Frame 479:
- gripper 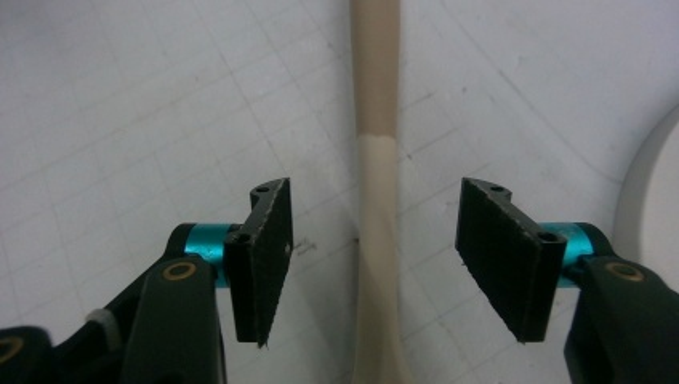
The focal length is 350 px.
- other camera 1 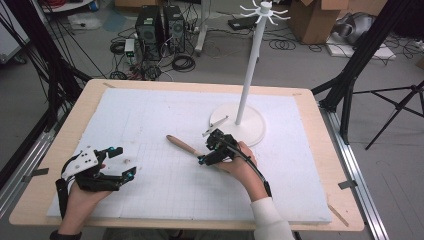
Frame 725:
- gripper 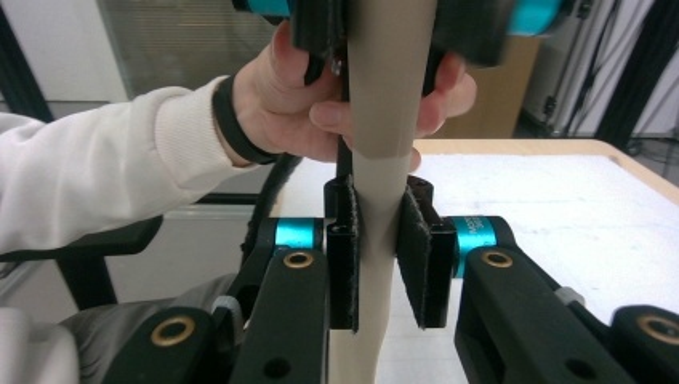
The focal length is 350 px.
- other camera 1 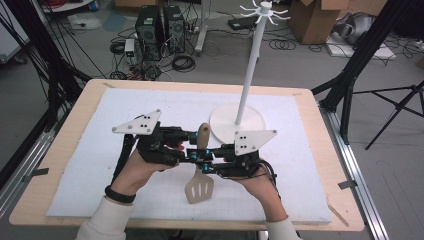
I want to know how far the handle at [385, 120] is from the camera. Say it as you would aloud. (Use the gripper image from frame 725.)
Three inches
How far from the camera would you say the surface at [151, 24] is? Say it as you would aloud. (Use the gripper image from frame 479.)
Seven inches
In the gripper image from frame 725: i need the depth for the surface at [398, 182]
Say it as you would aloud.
Four inches
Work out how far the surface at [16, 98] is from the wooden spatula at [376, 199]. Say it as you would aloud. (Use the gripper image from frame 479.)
Seven inches
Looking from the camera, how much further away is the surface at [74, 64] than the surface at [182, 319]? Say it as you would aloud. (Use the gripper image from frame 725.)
Fifty-nine inches
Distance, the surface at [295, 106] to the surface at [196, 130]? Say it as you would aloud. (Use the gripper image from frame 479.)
Two inches
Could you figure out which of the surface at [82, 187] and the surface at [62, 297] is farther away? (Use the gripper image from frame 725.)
The surface at [62, 297]
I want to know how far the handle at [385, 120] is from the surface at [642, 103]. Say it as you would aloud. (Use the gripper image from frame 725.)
Sixty-one inches
